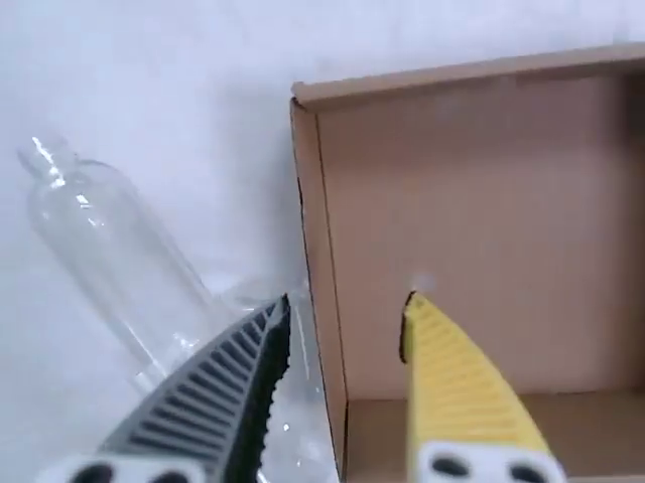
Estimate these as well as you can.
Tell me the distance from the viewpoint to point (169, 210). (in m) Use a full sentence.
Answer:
The range from the camera to point (169, 210) is 0.200 metres.
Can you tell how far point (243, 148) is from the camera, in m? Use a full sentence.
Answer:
The distance between the camera and point (243, 148) comes out to 0.193 metres.
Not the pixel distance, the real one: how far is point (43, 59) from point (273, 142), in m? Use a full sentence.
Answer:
In the real scene, point (43, 59) and point (273, 142) are separated by 0.101 metres, point to point.
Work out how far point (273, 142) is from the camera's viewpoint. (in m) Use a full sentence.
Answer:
Relative to the camera, point (273, 142) sits at a depth of 0.192 metres.
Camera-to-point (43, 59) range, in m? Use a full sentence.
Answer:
The distance from the camera to point (43, 59) is 0.190 metres.
